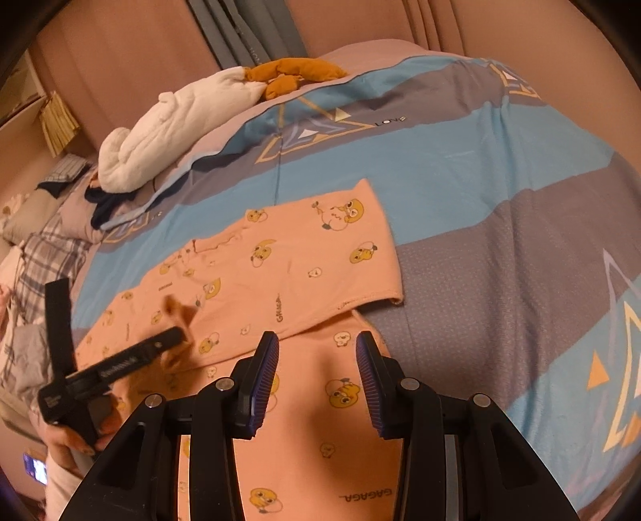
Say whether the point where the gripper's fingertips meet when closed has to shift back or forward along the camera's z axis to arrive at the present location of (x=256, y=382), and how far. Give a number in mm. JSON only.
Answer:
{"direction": "back", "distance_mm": 50}

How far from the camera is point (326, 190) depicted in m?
0.315

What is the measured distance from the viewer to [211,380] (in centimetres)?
20.5

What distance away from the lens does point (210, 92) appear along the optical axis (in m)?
0.482

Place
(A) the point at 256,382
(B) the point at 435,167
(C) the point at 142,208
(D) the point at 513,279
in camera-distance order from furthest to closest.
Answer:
1. (C) the point at 142,208
2. (B) the point at 435,167
3. (D) the point at 513,279
4. (A) the point at 256,382

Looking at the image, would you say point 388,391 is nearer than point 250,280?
Yes

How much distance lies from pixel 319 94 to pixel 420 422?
560mm

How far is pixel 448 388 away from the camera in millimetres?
140

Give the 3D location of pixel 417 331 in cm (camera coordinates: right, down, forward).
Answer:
(7.4, 4.2, 17.4)

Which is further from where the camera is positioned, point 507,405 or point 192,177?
point 192,177

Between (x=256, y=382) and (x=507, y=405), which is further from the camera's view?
(x=507, y=405)

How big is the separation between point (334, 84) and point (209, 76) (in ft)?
1.333

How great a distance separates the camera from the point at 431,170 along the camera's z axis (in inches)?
10.70

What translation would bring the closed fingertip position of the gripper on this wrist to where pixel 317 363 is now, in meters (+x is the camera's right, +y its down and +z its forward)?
(-0.003, 0.032, 0.054)

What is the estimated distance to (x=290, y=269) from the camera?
0.246 meters

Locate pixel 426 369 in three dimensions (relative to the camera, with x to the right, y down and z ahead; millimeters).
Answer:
(75, 66, 155)

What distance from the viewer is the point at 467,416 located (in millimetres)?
65

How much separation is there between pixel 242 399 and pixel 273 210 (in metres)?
0.279

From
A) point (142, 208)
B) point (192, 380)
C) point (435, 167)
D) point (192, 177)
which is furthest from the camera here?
point (142, 208)

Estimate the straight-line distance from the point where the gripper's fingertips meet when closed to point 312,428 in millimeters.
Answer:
80

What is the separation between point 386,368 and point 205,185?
0.525 meters

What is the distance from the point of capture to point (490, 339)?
0.142 meters

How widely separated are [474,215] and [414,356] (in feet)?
0.514

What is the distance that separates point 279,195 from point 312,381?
26.6 centimetres

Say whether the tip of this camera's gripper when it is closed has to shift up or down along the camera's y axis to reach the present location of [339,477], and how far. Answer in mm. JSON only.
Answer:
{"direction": "down", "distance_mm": 103}

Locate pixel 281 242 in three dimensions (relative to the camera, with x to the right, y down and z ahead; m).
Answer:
(-0.044, -0.037, 0.274)

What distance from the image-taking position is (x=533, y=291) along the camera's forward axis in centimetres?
14.4
